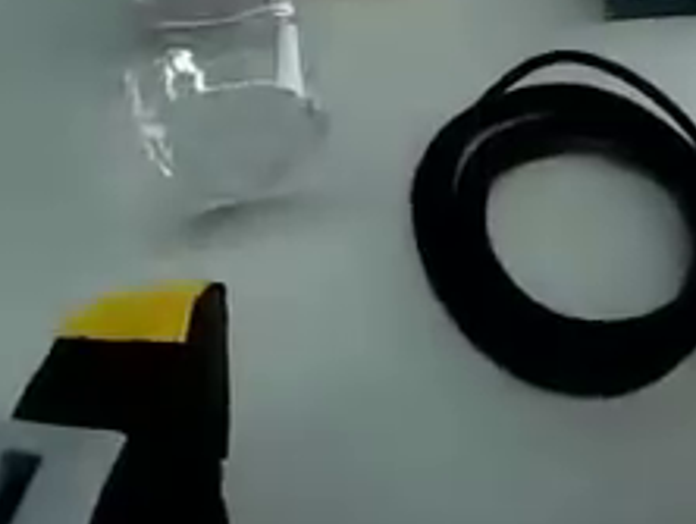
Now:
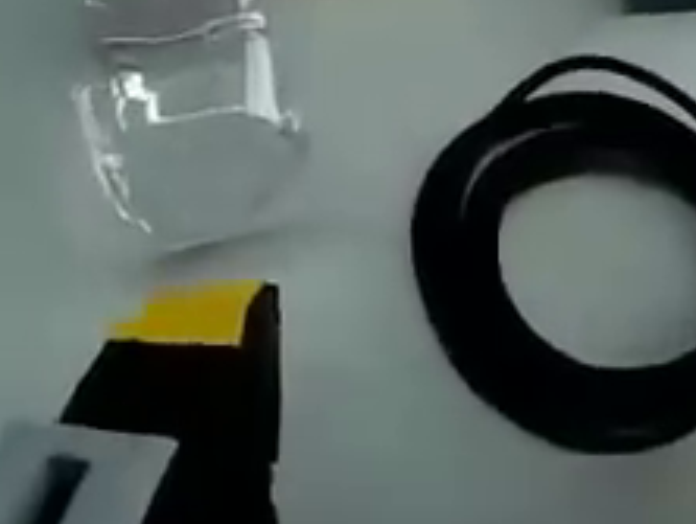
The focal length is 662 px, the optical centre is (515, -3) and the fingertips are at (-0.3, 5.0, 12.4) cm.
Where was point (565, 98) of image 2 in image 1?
[547, 89]
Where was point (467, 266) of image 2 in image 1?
[460, 234]
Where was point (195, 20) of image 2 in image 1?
[235, 9]
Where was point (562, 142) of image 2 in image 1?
[544, 128]
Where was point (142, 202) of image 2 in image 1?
[185, 164]
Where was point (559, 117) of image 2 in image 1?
[542, 106]
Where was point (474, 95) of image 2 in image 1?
[464, 89]
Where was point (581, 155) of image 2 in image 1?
[560, 139]
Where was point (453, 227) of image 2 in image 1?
[446, 200]
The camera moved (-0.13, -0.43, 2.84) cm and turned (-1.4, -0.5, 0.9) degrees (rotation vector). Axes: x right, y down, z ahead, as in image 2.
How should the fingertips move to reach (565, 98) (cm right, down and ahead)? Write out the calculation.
Match in image 1: (547, 89)
Lens distortion: small
With the camera's turn undone = (547, 89) rotated by (1.4, 0.5, -0.9) degrees = (554, 72)
Shift in y = 72 − 98 = -26 px
Pixels from centre = 72 − (-3) = 75 px
Depth = (focal length × move down − pixels from centre × move ahead) / shift = (662 × (-0.43) − 75 × 2.84) / (-26) = (-284.66 − 213) / (-26) = -497.66 / (-26) = 19.1 cm
Right of the camera = (x − centre x) × depth / focal length = (565 − 515) × 19.1 / 662 = 1.4 cm
Down from the camera = (y − centre y) × depth / focal length = (98 − (-3)) × 19.1 / 662 = 2.9 cm
From the fingertips = (right, down, depth) − fingertips = (1.4, 2.9, 19.1) − (-0.3, 5.0, 12.4) = (1.7, -2.1, 6.7) cm
Would closing now pinch that exact spot? no
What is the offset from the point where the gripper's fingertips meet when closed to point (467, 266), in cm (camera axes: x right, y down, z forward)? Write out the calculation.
Match in image 1: (460, 234)
Lens distortion: too large to triangulate
Depth by eye ≈ 15.7 cm
Right of the camera ≈ -1.2 cm
Down from the camera ≈ 6.8 cm
From the fingertips = (right, down, depth) − fingertips = (-1.2, 6.8, 15.7) − (-0.3, 5.0, 12.4) = (-0.9, 1.8, 3.3) cm
Would closing now pinch that exact spot? no
